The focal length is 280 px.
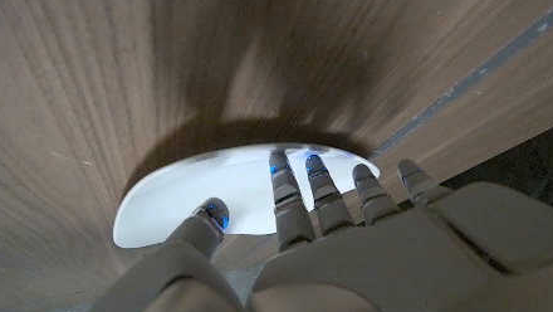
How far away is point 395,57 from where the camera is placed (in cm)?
15.7

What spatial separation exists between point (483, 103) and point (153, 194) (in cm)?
28.1

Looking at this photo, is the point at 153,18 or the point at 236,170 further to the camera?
the point at 236,170

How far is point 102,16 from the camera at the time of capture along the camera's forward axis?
0.107 metres

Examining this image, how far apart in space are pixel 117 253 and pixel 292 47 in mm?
398

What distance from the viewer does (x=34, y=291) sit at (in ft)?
1.667

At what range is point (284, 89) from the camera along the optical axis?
0.163 metres

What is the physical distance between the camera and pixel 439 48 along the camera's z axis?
15.8cm

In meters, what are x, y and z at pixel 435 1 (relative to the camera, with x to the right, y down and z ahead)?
(0.076, -0.067, 0.128)

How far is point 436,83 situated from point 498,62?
42mm

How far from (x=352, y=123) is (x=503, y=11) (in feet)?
0.357

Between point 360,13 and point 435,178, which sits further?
point 435,178

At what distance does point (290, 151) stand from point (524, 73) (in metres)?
0.193

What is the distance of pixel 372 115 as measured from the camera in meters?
0.211

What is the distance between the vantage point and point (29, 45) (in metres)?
0.112

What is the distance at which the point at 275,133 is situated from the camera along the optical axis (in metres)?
0.207

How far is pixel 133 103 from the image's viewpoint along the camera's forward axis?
0.489ft

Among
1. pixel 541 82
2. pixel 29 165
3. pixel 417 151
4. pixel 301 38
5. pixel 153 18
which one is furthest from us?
pixel 417 151

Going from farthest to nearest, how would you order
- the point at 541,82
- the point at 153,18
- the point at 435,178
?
the point at 435,178, the point at 541,82, the point at 153,18

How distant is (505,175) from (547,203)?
59mm

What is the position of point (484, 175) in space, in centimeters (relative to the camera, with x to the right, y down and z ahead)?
(33.4, 2.8, 41.9)

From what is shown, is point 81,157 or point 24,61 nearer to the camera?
point 24,61

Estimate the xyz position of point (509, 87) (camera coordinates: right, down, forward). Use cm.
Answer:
(19.6, -5.3, 21.9)
